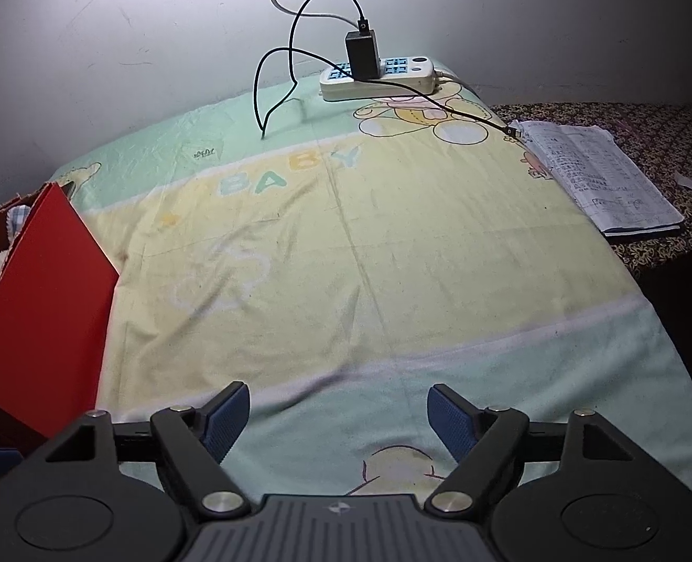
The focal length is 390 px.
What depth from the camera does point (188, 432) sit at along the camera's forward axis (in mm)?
80

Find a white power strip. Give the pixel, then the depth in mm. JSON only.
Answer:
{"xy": [403, 78], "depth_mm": 487}

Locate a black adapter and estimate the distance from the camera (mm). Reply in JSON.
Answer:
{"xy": [361, 55], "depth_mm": 468}

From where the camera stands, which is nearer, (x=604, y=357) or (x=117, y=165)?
(x=604, y=357)

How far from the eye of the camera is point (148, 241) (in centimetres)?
37.9

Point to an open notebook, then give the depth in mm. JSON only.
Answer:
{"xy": [596, 178], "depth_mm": 511}

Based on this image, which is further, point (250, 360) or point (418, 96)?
point (418, 96)

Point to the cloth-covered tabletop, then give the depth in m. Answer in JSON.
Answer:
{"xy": [392, 246], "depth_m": 0.321}

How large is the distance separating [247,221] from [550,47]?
72.0 cm

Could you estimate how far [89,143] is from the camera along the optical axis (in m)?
0.61

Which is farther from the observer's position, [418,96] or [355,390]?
[418,96]

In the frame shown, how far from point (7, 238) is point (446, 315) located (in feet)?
1.32

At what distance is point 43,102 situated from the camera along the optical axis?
0.52 m

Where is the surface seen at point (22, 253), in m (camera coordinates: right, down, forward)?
(-0.227, -0.022, 0.206)

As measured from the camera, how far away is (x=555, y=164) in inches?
21.01

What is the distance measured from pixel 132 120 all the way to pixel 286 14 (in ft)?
1.11

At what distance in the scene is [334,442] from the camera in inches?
8.72

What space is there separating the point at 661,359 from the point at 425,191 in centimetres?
25.8

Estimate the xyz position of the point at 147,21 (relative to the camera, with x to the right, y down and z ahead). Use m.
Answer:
(-0.328, -0.437, 0.484)

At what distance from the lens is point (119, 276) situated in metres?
0.34

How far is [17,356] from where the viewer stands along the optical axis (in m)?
0.18
